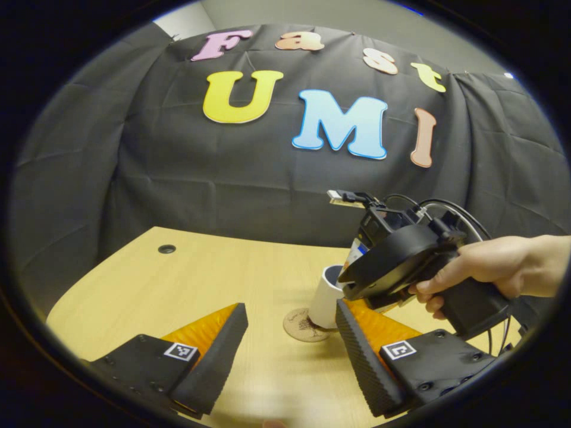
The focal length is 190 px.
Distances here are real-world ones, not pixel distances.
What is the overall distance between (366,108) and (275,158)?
0.514m

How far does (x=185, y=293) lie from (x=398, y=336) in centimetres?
42.2

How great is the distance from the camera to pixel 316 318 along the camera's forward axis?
0.293 m

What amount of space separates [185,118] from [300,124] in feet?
1.817

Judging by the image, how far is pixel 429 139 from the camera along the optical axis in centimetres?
68.5

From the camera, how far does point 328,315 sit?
27.4 centimetres

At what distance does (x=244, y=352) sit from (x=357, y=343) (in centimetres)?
25.9

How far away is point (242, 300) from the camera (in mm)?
369

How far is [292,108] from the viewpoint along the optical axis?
2.358 feet

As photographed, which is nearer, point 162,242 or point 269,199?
point 162,242

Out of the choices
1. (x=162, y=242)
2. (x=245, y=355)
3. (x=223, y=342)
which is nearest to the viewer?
(x=223, y=342)

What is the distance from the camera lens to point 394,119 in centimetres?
69.9

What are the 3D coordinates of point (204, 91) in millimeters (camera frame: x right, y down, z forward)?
(-406, -686, 688)

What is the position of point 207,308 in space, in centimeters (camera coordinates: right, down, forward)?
(-16.2, 21.8, 31.9)

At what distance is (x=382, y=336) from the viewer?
75 mm

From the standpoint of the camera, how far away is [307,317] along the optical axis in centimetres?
32.4

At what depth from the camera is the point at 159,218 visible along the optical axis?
80.6 centimetres

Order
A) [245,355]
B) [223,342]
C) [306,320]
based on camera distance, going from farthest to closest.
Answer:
[306,320]
[245,355]
[223,342]

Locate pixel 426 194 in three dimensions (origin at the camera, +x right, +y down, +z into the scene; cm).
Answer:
(68.8, -11.3, 74.3)

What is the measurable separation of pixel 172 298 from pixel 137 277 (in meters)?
0.142

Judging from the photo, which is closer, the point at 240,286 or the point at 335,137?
the point at 240,286

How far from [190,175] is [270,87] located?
0.592m

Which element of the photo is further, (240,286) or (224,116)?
(224,116)
